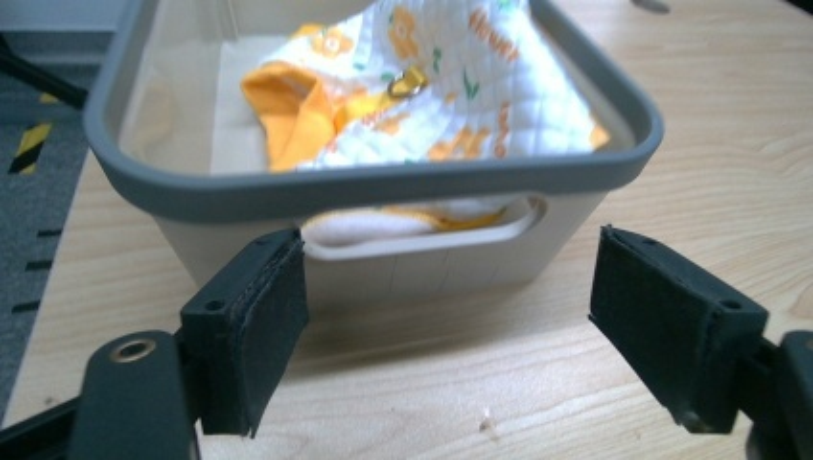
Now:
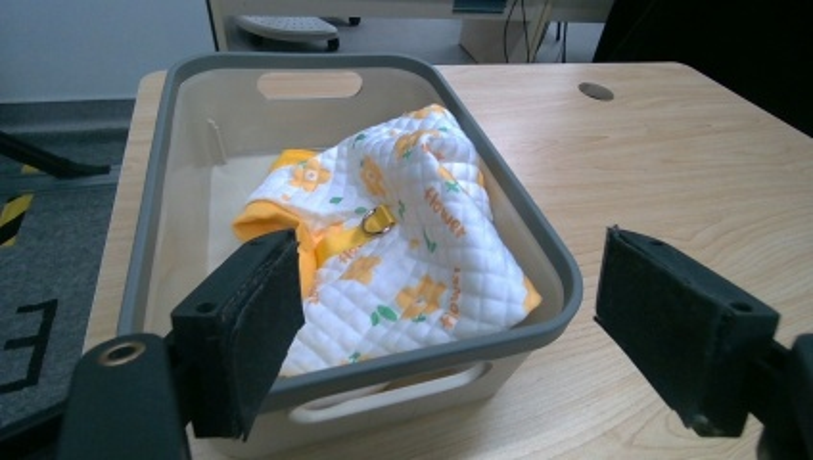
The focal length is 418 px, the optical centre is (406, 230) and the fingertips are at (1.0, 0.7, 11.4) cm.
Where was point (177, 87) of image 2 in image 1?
out of view
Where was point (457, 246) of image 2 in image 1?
[507, 74]
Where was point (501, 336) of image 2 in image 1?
[564, 160]
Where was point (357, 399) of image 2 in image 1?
[381, 241]
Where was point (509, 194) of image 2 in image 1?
[565, 45]
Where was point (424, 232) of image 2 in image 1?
[464, 76]
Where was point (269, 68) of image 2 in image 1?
out of view
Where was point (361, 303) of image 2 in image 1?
[386, 154]
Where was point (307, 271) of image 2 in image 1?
[324, 134]
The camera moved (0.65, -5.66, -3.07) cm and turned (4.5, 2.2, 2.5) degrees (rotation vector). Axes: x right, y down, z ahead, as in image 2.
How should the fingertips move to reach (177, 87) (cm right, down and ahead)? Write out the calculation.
In image 1: out of view, so can't triangulate
Depth by eye ≈ 27.6 cm
Right of the camera ≈ -15.3 cm
Down from the camera ≈ -9.6 cm
From the fingertips = (right, down, depth) - fingertips = (-15.3, -9.6, 27.6) - (1.0, 0.7, 11.4) = (-16.3, -10.3, 16.2) cm
Between the fingers? no
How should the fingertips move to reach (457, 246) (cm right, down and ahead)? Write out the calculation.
In image 1: (507, 74)
Lens distortion: small
Corrected for the turn = (507, 74) rotated by (-4.5, -2.2, -2.5) degrees = (482, 108)
Disparity in y = 108 - 246 = -138 px
Pixels from centre = 108 - 230 = -122 px
Depth = (focal length · move down - pixels from centre · move ahead) / disparity = (418 · (-5.66) - (-122) · (-3.07)) / (-138) = (-2365.88 - 374.54) / (-138) = -2740.42 / (-138) = 19.9 cm
Right of the camera = (x - centre x) · depth / focal length = (457 - 406) · 19.9 / 418 = 2.4 cm
Down from the camera = (y - centre y) · depth / focal length = (246 - 230) · 19.9 / 418 = 0.8 cm
From the fingertips = (right, down, depth) - fingertips = (2.4, 0.8, 19.9) - (1.0, 0.7, 11.4) = (1.4, 0.1, 8.5) cm
Between the fingers? no
